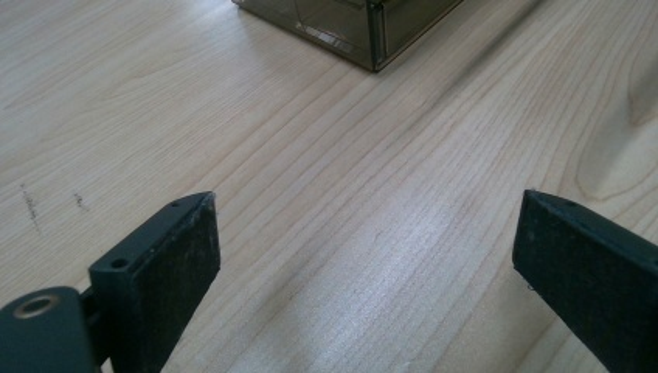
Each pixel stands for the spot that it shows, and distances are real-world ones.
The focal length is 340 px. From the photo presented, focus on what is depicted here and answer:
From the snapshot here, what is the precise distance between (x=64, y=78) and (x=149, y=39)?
0.062 meters

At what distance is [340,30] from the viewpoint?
167 millimetres

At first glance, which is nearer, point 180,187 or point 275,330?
point 275,330

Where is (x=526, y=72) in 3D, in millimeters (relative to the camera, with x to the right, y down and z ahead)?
(94, -54, 159)

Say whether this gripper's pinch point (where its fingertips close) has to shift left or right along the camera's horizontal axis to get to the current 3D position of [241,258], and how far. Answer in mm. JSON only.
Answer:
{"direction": "left", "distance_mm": 44}

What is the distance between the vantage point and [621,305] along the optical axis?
6.1cm

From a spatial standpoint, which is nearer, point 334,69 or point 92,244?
point 92,244

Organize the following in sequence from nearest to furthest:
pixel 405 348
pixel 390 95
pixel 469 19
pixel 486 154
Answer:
pixel 405 348 < pixel 486 154 < pixel 390 95 < pixel 469 19

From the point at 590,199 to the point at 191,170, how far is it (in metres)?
0.167

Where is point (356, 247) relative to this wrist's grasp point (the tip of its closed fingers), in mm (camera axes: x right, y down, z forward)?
(1, 16, 14)

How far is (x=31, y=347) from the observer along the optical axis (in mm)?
49

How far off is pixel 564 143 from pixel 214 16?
8.87 inches

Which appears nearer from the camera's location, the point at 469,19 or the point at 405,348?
the point at 405,348

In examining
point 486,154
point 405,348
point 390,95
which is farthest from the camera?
point 390,95

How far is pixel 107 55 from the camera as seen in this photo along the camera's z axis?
23.3cm

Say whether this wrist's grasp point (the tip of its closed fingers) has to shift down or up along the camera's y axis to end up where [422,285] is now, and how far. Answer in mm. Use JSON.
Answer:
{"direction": "down", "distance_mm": 27}

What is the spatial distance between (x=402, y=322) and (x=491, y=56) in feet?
0.449

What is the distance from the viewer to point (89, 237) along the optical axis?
15.2 cm

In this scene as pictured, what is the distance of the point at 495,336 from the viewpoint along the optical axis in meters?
0.105

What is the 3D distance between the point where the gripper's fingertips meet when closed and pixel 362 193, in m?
0.027

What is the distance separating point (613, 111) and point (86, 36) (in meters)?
0.333

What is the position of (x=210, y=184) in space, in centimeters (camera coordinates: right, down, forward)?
(-5.5, -0.1, 15.6)

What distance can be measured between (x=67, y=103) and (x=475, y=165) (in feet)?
0.786

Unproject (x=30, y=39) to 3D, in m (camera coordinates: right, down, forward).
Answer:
(-0.236, -0.116, 0.264)

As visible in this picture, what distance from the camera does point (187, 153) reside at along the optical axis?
0.169 meters

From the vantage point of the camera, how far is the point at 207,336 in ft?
0.394

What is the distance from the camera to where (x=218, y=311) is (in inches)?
4.88
